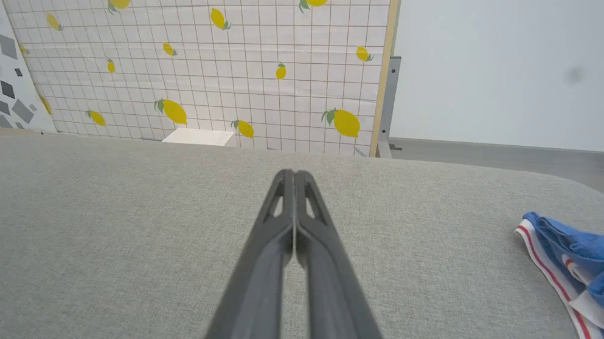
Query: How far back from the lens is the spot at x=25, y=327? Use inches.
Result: 8.7 in
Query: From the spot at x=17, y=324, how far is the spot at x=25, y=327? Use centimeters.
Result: 0.9 cm
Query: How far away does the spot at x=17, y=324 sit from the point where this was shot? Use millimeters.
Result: 224 mm
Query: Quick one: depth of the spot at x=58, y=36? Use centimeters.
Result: 92.7 cm
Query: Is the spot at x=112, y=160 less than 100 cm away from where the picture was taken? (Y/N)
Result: Y
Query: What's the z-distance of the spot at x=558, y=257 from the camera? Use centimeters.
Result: 26.9 cm
